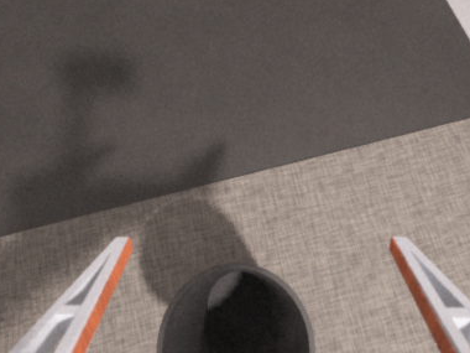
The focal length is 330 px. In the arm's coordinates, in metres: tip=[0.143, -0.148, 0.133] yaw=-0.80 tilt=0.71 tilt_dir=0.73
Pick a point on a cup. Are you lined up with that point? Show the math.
Cup: at (235, 351)
Going straight down, the gripper lands at: (251, 235)
Gap right in the image ≈ -0.013 m
Gap up in the image ≈ -0.084 m
Image right, in the arm's axes = (cos(yaw), sin(yaw)) = (cos(-0.80), sin(-0.80)) = (0.697, -0.717)
Image up, in the arm's axes = (-sin(yaw), cos(yaw)) = (0.717, 0.697)
Move = gap right × image right + gap up × image up = -0.013 × (0.697, -0.717) + (-0.084) × (0.717, 0.697) = (-0.069, -0.049) m
Target = tip + move = (0.143, -0.148) + (-0.069, -0.049) = (0.074, -0.197) m
Distance to move = √((-0.069)² + (-0.049)²) = 0.085 m
Lined up (within 0.02 m)? 0.085 ≥ 0.02, so no
